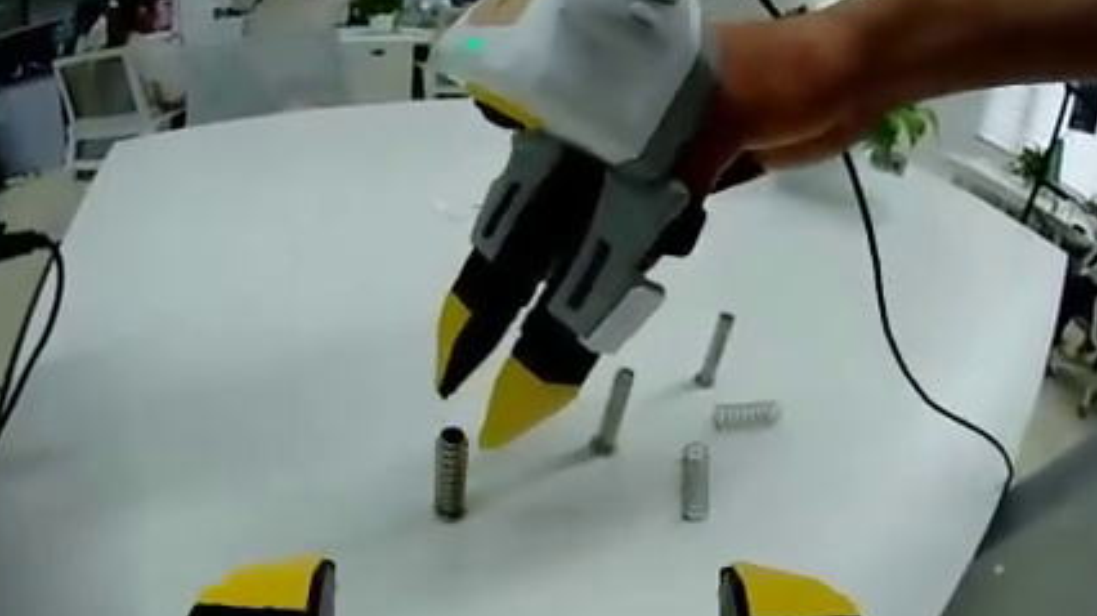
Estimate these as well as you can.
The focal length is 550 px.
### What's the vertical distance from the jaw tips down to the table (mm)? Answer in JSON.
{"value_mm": 127}

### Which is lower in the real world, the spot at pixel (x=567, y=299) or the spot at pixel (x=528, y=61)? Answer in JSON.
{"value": "spot at pixel (x=567, y=299)"}

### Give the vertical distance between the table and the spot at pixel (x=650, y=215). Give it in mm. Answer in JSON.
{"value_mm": 174}

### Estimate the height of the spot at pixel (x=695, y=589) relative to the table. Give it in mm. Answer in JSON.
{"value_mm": 0}

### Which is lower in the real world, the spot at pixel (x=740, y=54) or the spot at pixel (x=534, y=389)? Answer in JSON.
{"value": "spot at pixel (x=534, y=389)"}

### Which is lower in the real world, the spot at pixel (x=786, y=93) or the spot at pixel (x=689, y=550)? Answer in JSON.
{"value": "spot at pixel (x=689, y=550)"}

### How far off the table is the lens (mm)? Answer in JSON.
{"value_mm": 238}

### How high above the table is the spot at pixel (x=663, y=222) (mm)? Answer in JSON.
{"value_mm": 174}

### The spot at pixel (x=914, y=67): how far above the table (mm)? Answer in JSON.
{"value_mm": 251}

